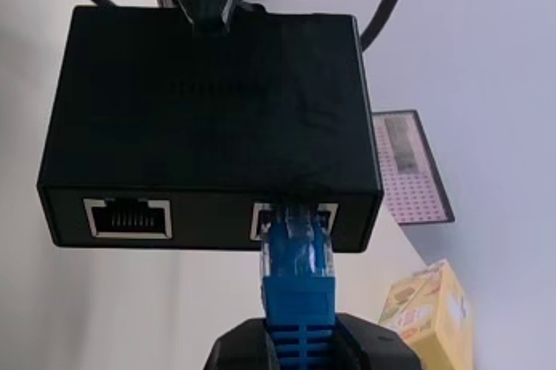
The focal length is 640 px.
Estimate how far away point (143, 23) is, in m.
0.139
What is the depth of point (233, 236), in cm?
12.7
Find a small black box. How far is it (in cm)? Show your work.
Position in the image: (181, 132)
Opposite edges: (50, 125), (372, 133)
Span in the image = √((372 − 50)² + (133 − 125)²) = 322 px
Physical span ≈ 6.3 cm
Distance = focal length × physical span ÷ span in the image = 640 × 6.3 ÷ 322 = 12.5 cm
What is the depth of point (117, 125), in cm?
12.4
